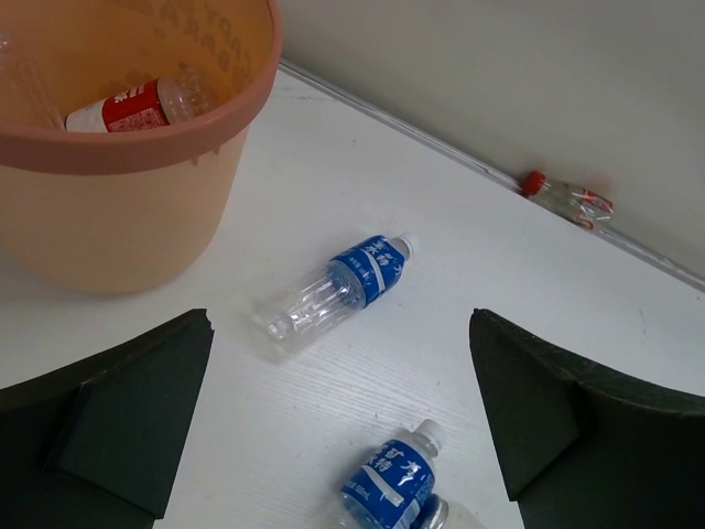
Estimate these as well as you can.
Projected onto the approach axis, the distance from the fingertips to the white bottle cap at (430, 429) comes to 6.5 centimeters.
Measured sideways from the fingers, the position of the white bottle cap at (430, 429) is 8.0 centimeters to the right.
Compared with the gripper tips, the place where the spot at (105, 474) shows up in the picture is lower.
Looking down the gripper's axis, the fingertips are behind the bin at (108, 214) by 11.7 centimeters.
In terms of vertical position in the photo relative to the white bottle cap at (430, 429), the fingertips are further up.
